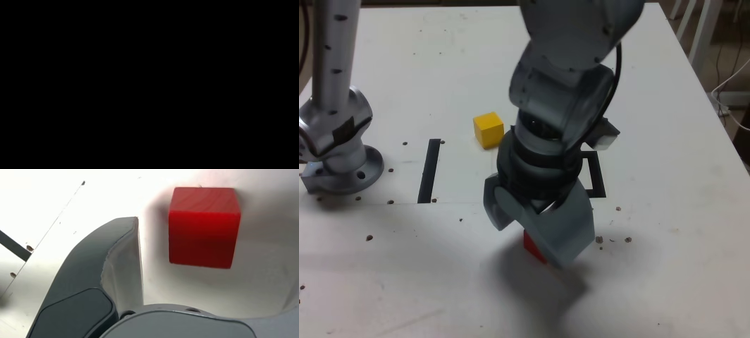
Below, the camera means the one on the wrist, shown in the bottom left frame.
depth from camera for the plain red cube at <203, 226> roughly 124 millimetres
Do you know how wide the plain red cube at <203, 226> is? roughly 39 millimetres
